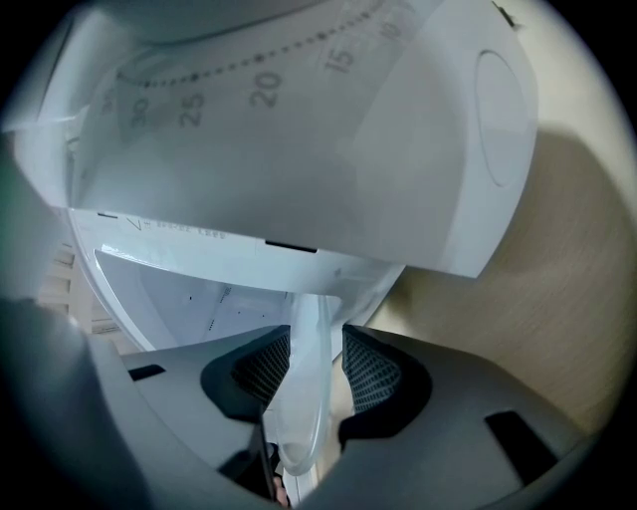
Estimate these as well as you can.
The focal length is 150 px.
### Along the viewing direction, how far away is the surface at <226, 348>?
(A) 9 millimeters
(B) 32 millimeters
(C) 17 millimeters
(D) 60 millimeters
(D)

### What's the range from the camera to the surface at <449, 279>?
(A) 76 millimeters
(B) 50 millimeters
(A)

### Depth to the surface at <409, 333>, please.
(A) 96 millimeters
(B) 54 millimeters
(A)

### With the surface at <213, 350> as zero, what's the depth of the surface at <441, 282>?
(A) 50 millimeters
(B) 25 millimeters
(B)

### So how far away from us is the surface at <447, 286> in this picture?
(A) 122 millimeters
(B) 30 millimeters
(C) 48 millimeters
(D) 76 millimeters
(D)

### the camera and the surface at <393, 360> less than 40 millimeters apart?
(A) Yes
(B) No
(B)

